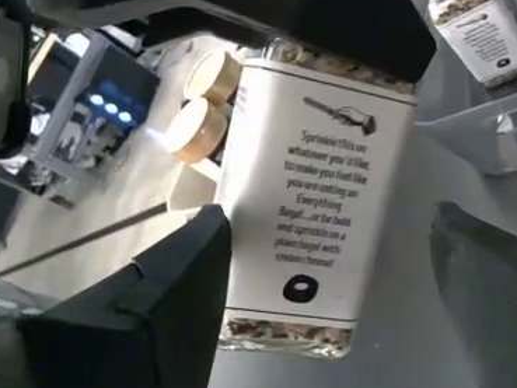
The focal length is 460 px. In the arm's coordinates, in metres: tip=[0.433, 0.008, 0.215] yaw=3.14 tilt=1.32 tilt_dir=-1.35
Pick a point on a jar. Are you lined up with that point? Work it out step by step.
Jar: at (304, 229)
Spot straight below the gripper: (329, 227)
Gap right in the picture ≈ -0.006 m
Gap up in the picture ≈ 0.001 m
Picture right, in the arm's axes = (cos(yaw), sin(yaw)) = (cos(3.14), sin(3.14)) = (-1.000, 0.002)
Picture up, in the arm's axes = (-sin(yaw), cos(yaw)) = (-0.002, -1.000)
Move = gap right · picture right + gap up · picture up = -0.006 · (-1.000, 0.002) + 0.001 · (-0.002, -1.000) = (0.006, -0.001) m
Goal = tip + move = (0.433, 0.008) + (0.006, -0.001) = (0.439, 0.007) m
Distance to move = √(0.006² + (-0.001)²) = 0.006 m
Lined up (within 0.02 m)? 0.006 < 0.02, so yes
